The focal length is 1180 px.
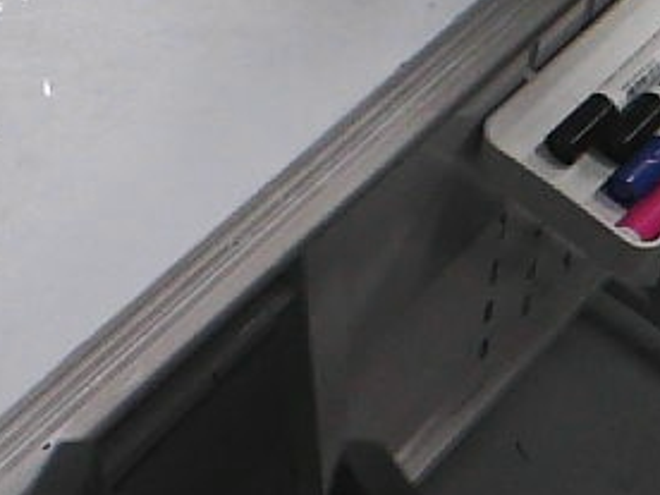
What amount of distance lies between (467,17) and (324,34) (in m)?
0.048

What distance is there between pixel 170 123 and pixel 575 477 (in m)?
0.941

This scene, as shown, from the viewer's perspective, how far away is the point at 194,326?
0.974 feet

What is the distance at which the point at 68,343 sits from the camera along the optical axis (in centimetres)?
28.3

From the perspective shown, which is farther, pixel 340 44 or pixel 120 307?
pixel 340 44

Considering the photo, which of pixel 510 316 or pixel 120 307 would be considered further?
pixel 510 316

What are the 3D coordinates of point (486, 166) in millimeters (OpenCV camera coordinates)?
(65, -34, 503)

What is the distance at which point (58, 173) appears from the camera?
277mm

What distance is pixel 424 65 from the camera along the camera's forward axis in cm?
33.2

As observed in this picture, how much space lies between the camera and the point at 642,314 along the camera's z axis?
1.196 meters

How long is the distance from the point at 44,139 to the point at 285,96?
0.223 feet

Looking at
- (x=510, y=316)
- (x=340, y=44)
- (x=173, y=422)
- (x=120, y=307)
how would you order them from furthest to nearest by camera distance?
(x=510, y=316)
(x=173, y=422)
(x=340, y=44)
(x=120, y=307)

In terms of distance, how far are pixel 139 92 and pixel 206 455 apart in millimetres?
223

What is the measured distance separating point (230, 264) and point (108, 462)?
13.2cm

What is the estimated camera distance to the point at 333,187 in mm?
316

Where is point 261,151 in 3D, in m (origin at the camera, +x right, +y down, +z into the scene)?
(-0.018, -0.025, 0.307)

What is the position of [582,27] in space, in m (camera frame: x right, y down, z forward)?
(0.109, -0.096, 0.524)

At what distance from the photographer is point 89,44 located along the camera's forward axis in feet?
0.912

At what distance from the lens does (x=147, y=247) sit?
0.292 meters

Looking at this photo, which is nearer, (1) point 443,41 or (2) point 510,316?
(1) point 443,41

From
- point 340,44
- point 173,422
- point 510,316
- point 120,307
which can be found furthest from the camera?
point 510,316

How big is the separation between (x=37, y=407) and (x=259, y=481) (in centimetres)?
27.7

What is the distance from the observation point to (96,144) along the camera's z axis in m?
0.282
